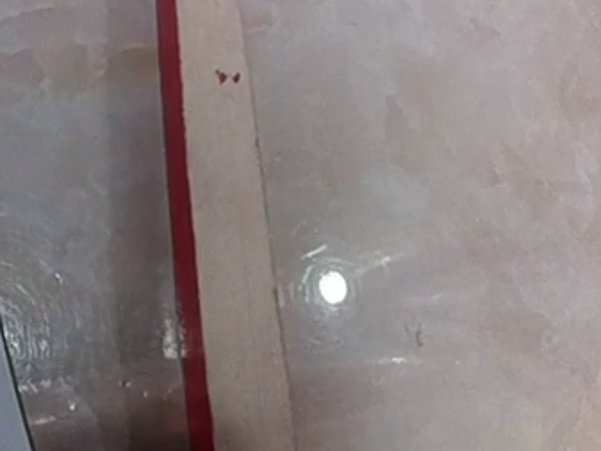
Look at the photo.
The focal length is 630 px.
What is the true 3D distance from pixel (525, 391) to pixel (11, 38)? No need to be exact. Approximately 16 centimetres
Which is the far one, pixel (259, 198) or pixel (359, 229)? Pixel (359, 229)
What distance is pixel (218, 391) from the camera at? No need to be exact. Approximately 11 centimetres
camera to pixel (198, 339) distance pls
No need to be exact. Approximately 11 centimetres
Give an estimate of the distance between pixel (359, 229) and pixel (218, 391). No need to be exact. Approximately 6 centimetres
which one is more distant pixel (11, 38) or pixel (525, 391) Pixel (525, 391)
